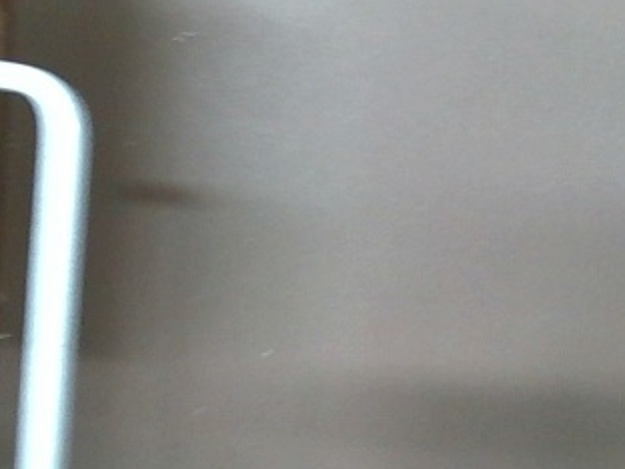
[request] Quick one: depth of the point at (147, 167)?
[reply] Somewhere near 0.362 metres.
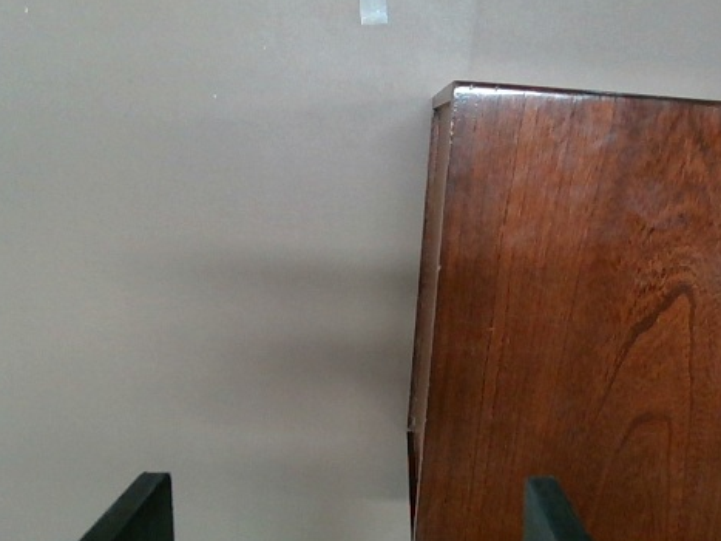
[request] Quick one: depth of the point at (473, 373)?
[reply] Somewhere near 0.388 metres.
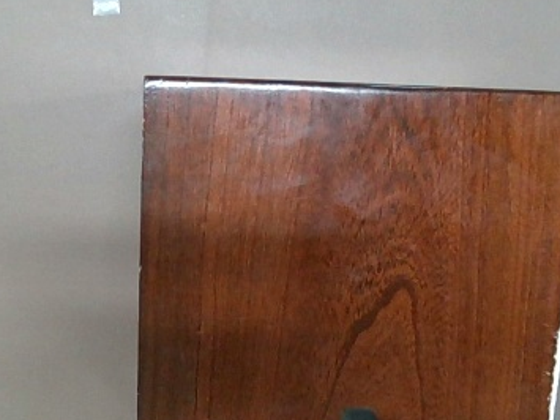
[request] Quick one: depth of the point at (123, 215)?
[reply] Somewhere near 0.558 metres.
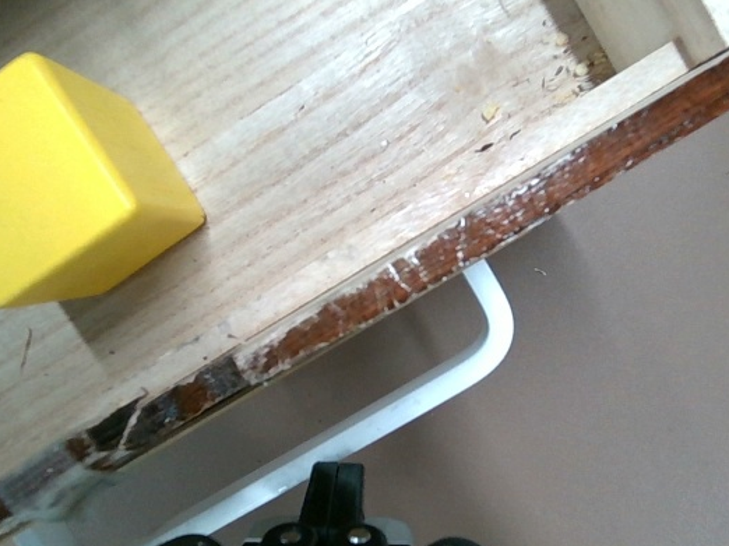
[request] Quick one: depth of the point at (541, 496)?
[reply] Somewhere near 0.292 metres.
